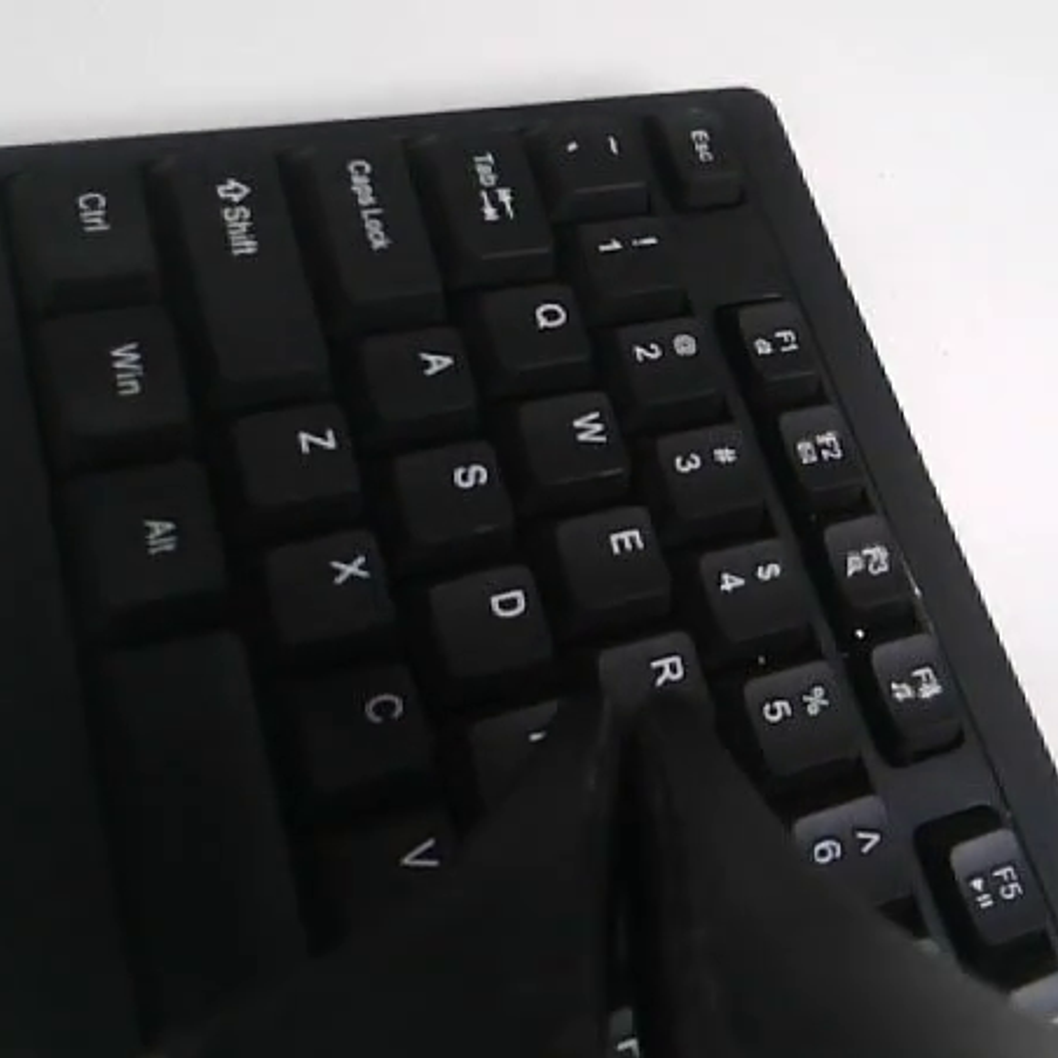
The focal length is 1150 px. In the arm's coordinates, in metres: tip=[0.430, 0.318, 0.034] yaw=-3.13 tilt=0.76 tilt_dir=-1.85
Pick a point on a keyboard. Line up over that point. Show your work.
Keyboard: pixel (345, 443)
Spot straight below the gripper: (557, 860)
Offset right in the picture ≈ -0.031 m
Offset up in the picture ≈ 0.054 m
Picture right, in the arm's axes = (cos(yaw), sin(yaw)) = (cos(-3.13), sin(-3.13)) = (-1.000, -0.012)
Picture up, in the arm's axes = (-sin(yaw), cos(yaw)) = (0.012, -1.000)
Move = offset right × picture right + offset up × picture up = -0.031 × (-1.000, -0.012) + 0.054 × (0.012, -1.000) = (0.032, -0.054) m
New position = tip + move = (0.430, 0.318) + (0.032, -0.054) = (0.462, 0.264) m
Length of the move = √(0.032² + (-0.054)²) = 0.063 m
Lined up before the move (within 0.02 m)? 0.063 ≥ 0.02, so no
